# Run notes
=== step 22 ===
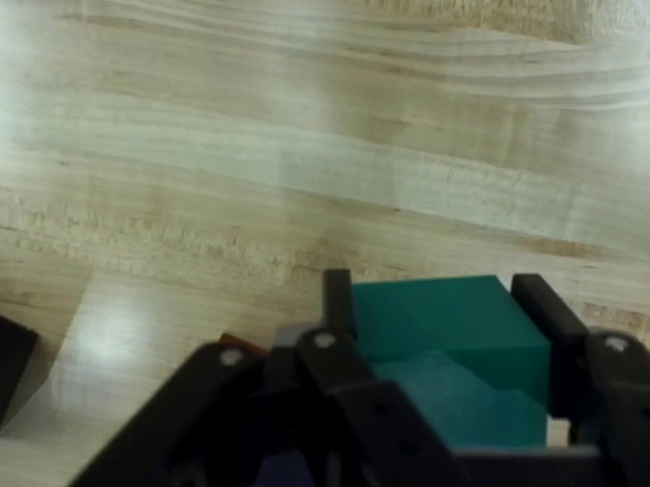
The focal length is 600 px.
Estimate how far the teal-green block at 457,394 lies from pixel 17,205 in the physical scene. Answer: 8.8 inches
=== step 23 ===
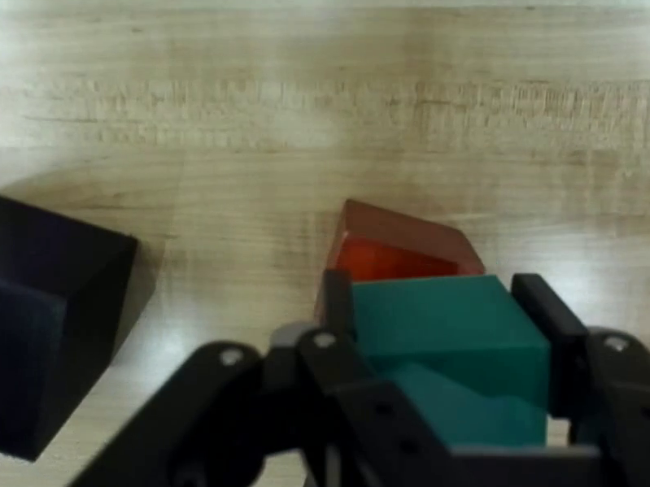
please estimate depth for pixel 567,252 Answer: 9.7 inches
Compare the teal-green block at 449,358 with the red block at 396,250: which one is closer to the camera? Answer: The teal-green block
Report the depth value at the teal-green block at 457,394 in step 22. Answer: 5.3 inches
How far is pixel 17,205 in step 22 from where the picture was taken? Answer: 10.6 inches
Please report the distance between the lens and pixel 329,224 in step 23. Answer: 9.8 inches
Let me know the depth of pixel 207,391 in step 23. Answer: 4.1 inches
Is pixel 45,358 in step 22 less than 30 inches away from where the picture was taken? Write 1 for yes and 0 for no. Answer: 1
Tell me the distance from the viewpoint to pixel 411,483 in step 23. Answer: 3.1 inches
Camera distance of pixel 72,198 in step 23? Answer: 9.9 inches
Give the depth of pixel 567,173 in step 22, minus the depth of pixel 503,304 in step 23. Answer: 3.9 inches
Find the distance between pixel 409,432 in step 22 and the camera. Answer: 3.5 inches
